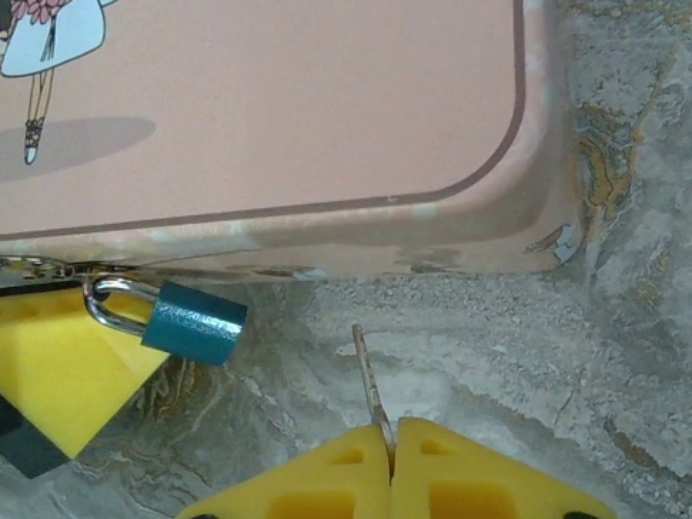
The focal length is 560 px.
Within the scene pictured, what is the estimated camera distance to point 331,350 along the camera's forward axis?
18.1cm

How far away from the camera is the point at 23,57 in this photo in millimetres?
134

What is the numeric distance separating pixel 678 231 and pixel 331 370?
0.355 feet

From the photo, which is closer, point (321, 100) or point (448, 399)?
point (321, 100)

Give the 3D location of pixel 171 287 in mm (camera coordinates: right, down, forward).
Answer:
(-49, 8, 160)

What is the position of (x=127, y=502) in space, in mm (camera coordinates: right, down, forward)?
(-79, 89, 210)

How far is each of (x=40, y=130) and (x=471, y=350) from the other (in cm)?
12.2

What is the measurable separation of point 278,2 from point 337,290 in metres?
0.10

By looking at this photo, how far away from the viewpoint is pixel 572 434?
0.14 meters

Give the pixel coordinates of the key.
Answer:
(370,378)

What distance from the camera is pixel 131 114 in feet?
0.37

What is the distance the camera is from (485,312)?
15.9 centimetres

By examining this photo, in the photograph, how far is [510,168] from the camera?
0.247ft

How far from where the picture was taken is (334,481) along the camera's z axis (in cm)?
7.3

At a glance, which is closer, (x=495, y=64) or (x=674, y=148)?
(x=495, y=64)

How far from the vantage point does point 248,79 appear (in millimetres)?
99

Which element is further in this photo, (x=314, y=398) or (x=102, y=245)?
(x=314, y=398)
